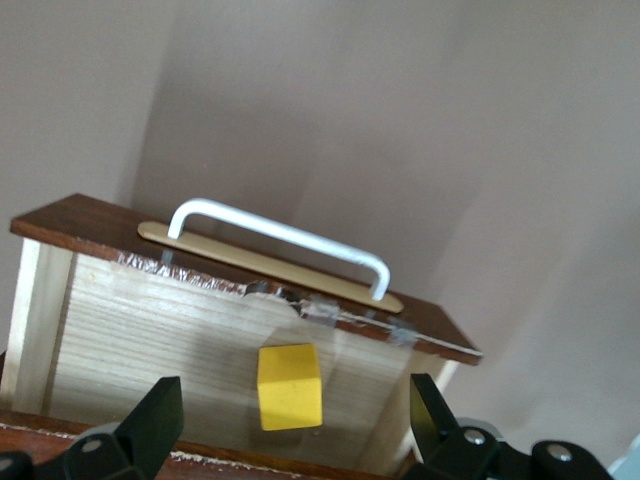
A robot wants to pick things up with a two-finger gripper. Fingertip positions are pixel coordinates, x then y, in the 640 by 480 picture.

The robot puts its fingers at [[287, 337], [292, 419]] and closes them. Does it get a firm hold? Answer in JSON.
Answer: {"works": true}

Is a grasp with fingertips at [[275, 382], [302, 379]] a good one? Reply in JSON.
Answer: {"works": false, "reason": "too_narrow"}

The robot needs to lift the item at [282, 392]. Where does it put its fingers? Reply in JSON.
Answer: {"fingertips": [[247, 383], [329, 377]]}

